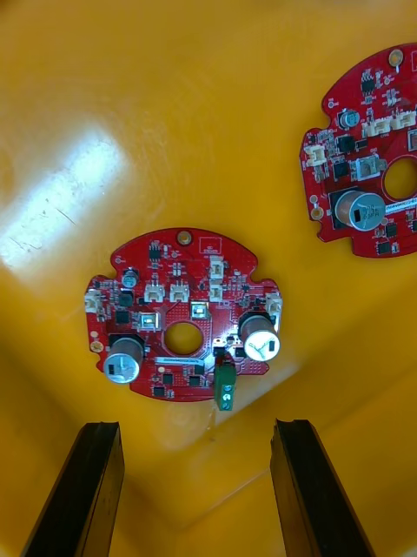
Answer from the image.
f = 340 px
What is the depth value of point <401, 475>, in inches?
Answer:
6.1
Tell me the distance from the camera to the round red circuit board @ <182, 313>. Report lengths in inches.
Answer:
6.3
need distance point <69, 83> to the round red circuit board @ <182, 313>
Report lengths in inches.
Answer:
4.5
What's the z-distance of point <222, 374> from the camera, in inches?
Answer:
6.5
